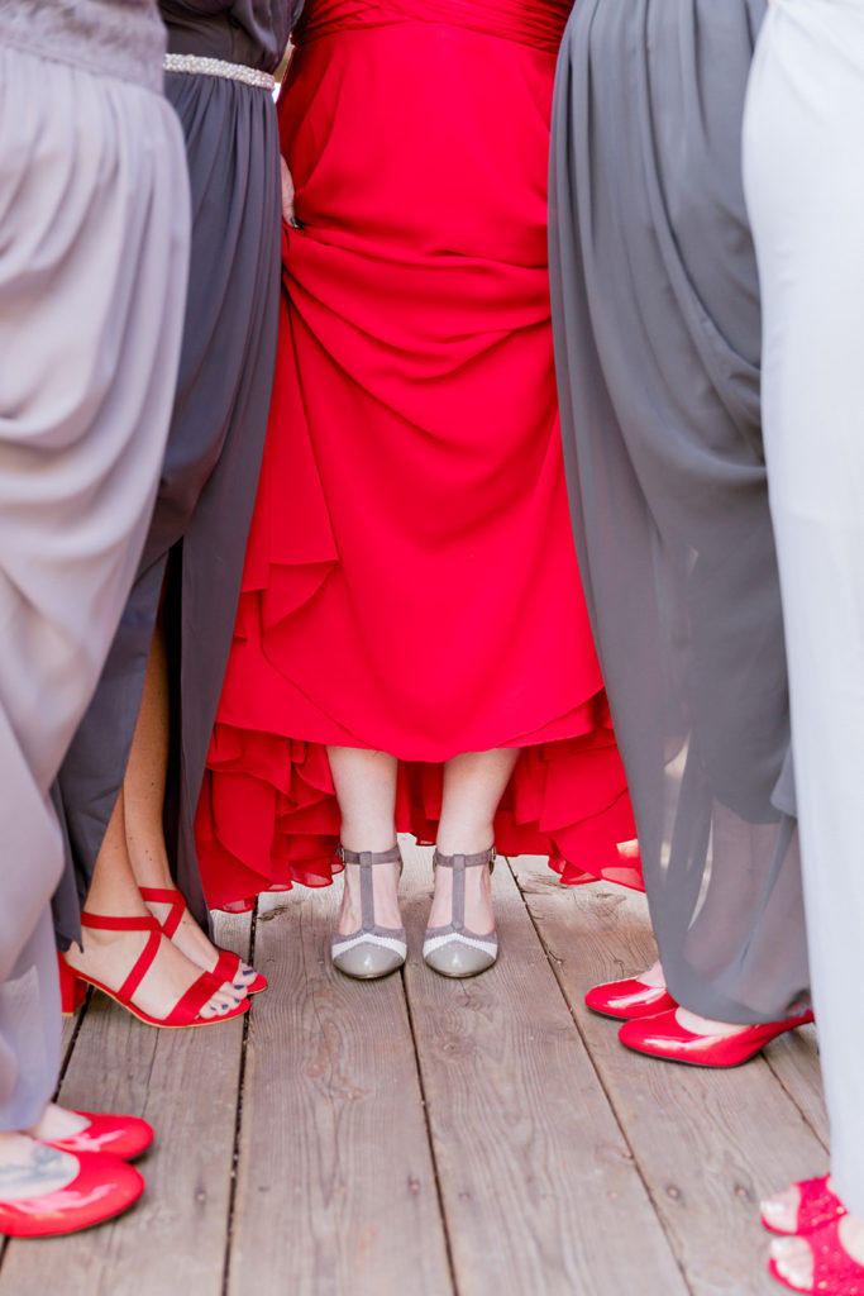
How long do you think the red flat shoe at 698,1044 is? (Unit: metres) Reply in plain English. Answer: Approximately 0.22 m.
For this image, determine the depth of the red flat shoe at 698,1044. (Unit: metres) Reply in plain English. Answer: 2.36 m from the camera.
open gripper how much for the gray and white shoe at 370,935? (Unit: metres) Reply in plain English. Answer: Roughly 0.09 m.
